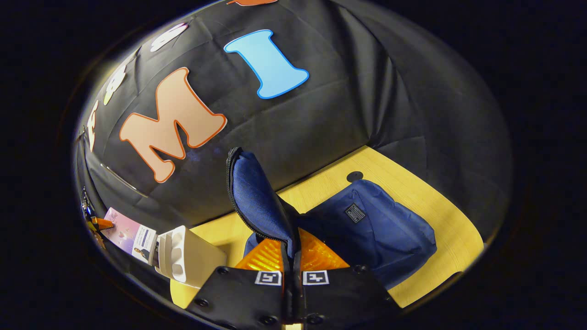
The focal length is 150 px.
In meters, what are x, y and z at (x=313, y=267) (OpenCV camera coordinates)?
(0.013, 0.071, 0.072)

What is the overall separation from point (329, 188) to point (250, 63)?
1.633 ft

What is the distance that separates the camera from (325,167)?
0.552m

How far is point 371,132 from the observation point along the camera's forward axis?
1.636ft

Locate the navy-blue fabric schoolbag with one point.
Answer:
(375,229)

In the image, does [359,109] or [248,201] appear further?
[359,109]

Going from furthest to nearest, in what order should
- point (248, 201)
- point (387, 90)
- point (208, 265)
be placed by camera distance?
point (387, 90), point (208, 265), point (248, 201)

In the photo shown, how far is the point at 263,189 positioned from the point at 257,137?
0.340 meters

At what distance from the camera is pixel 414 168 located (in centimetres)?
45.2

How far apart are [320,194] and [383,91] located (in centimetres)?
49.0

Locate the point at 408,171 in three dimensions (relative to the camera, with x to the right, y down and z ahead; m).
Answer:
(0.345, 0.010, 0.340)

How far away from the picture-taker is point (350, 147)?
51.9 cm

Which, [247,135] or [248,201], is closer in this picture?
[248,201]

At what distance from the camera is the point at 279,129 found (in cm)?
41.4

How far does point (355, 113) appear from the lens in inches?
17.39

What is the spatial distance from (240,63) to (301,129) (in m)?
0.306

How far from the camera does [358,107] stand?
432 millimetres

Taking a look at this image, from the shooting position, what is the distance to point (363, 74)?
0.361 meters
